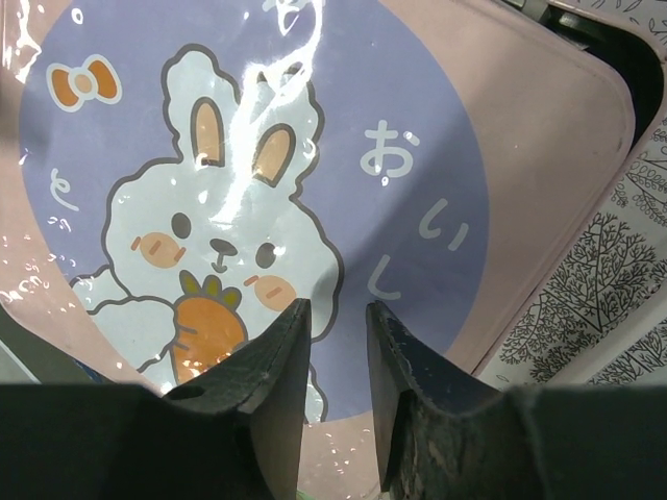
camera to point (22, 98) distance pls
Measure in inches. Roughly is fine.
Roughly 6 inches.
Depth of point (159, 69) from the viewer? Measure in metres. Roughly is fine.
0.14 metres.
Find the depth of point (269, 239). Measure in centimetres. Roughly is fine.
Point (269, 239) sits about 15 centimetres away.
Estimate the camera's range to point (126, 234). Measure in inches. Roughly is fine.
About 7 inches.
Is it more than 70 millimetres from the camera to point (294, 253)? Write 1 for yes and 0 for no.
1
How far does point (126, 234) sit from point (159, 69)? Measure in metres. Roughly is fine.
I get 0.06 metres.
